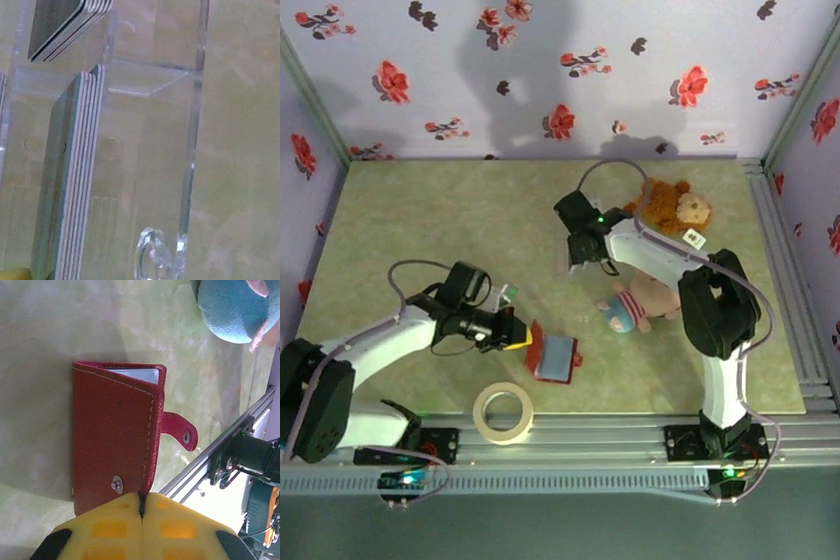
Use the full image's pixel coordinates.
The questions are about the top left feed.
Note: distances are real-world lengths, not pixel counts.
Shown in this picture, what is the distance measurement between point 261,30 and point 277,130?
5.7cm

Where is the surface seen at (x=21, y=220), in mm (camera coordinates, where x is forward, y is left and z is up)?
(166, 55, -37)

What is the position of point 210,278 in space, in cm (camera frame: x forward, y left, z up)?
(17.8, -3.6, -7.0)

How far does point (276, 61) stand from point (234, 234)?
0.097 m

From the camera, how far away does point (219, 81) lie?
189mm

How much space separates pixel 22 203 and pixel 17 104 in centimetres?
4.7

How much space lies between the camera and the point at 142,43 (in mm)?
184

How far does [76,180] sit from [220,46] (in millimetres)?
140

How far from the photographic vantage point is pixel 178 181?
7.09 inches

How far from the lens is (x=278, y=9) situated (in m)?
0.200

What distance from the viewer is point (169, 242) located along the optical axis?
17.6cm

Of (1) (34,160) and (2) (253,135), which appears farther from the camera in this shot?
(2) (253,135)

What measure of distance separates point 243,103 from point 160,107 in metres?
0.046

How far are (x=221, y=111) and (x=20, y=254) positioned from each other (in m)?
0.122

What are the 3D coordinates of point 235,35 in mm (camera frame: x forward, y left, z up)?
(194, -53, 57)

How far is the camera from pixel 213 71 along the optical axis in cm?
18.9

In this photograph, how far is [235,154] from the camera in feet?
0.613

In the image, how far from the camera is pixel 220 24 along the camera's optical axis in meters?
0.193

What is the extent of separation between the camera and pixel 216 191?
18.3cm
